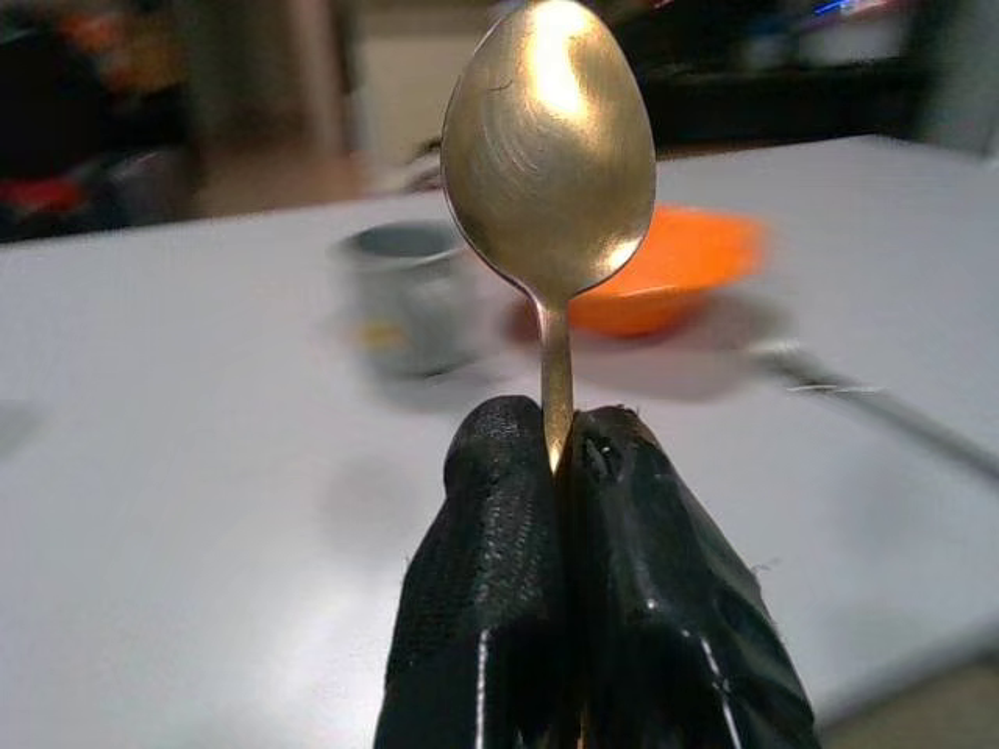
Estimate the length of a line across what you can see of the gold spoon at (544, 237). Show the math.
Actual span ≈ 3.5 cm
Edges: (485, 260), (654, 196)
Span in the image = √((654 - 485)² + (260 - 196)²) = 181 px
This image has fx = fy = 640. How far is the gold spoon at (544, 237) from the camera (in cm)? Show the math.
Distance from the camera = focal length × actual span / span in the image = 640 × 3.5 / 181 = 12.4 cm
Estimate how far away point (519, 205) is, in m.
0.120
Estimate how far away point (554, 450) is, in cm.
9.3
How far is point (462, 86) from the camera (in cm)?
12.4
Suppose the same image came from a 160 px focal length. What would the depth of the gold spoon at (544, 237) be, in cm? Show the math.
Distance from the camera = focal length × actual span / span in the image = 160 × 3.5 / 181 = 3.1 cm
